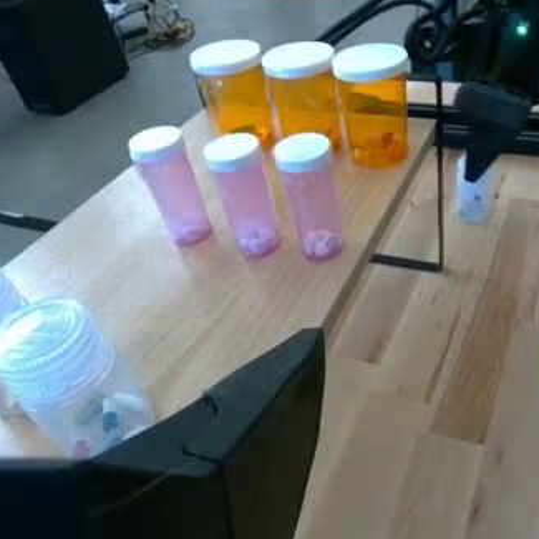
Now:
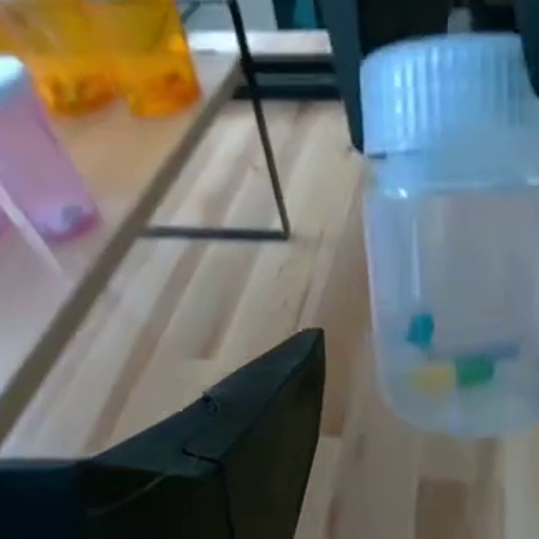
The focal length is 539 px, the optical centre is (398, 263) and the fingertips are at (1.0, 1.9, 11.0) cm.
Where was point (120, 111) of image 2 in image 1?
[346, 161]
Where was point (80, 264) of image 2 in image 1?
[335, 280]
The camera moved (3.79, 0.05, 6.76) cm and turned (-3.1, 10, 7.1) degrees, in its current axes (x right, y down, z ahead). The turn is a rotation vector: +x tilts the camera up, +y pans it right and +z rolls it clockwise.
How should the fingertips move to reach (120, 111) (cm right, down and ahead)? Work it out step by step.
Match in image 1: (346, 161)
Lens distortion: small
With the camera's turn undone = (346, 161) rotated by (3.1, -10, -7.1) degrees = (233, 140)
Shift in x = 233 - 120 = 113 px
Pixels from centre = 233 - 398 = -165 px
Depth = (focal length * move right - pixels from centre * move ahead) / shift = (539 * 3.79 - (-165) * 6.76) / 113 = (2042.81 - (-1115.4)) / 113 = 3158.21 / 113 = 27.9 cm
Right of the camera ≈ -14.5 cm
Down from the camera ≈ -7.9 cm
Offset = (right, down, depth) - fingertips = (-14.5, -7.9, 27.9) - (1.0, 1.9, 11.0) = (-15.5, -9.8, 16.9) cm
Between the fingers? no
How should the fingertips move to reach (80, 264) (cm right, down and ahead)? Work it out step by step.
Match in image 1: (335, 280)
Lens distortion: small
With the camera's turn undone = (335, 280) rotated by (3.1, -10, -7.1) degrees = (238, 265)
Shift in x = 238 - 80 = 158 px
Pixels from centre = 238 - 398 = -160 px
Depth = (focal length * move right - pixels from centre * move ahead) / shift = (539 * 3.79 - (-160) * 6.76) / 158 = (2042.81 - (-1081.6)) / 158 = 3124.41 / 158 = 19.8 cm
Right of the camera = (x - centre x) * depth / focal length = (80 - 398) * 19.8 / 539 = -11.7 cm
Down from the camera = (y - centre y) * depth / focal length = (264 - 263) * 19.8 / 539 = 0.0 cm
Offset = (right, down, depth) - fingertips = (-11.7, 0.0, 19.8) - (1.0, 1.9, 11.0) = (-12.7, -1.9, 8.8) cm
Between the fingers? no
